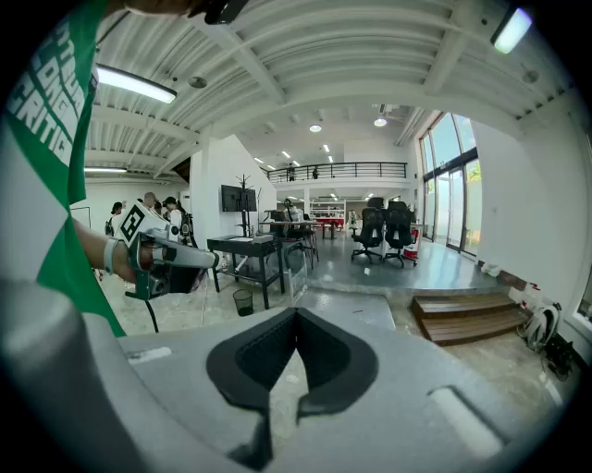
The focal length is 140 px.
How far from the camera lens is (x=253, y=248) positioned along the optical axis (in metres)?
1.53

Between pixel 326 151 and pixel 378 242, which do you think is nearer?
pixel 378 242

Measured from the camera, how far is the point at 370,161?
6135mm

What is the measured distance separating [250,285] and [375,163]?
24.929ft

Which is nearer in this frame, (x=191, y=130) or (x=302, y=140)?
(x=191, y=130)

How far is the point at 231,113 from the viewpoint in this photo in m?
1.73

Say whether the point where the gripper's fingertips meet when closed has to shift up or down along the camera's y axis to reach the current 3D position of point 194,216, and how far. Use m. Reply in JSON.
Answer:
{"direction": "up", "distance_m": 0.494}

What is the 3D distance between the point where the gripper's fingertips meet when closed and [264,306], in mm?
1867

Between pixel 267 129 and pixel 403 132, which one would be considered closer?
pixel 403 132

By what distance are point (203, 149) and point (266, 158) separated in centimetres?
718.8

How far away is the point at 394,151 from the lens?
5595 mm

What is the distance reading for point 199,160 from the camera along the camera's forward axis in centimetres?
252.0

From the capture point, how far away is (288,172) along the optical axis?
7.59 metres

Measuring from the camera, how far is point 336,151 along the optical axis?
22.633 feet

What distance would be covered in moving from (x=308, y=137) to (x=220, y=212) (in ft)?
20.93

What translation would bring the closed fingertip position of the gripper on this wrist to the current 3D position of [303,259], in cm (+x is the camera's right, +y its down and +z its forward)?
(10.0, 22.5, 164.8)

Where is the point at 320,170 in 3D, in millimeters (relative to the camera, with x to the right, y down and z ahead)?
(1300, -3627, 7096)

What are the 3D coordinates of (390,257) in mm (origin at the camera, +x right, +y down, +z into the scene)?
(1796, 382, 2360)

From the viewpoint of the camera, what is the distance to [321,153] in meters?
7.22

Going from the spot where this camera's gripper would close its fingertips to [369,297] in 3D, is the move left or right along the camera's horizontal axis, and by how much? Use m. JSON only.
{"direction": "right", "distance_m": 0.906}

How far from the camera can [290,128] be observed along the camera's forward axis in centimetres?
645.4

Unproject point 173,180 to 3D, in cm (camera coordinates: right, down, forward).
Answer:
(-432.0, -199.5, 377.5)

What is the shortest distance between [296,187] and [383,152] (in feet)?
16.20

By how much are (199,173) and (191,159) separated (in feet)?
1.33

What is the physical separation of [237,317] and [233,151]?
4060 mm

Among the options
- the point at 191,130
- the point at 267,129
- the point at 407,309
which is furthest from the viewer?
the point at 267,129

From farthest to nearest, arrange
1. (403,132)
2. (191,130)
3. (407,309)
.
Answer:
(403,132)
(191,130)
(407,309)
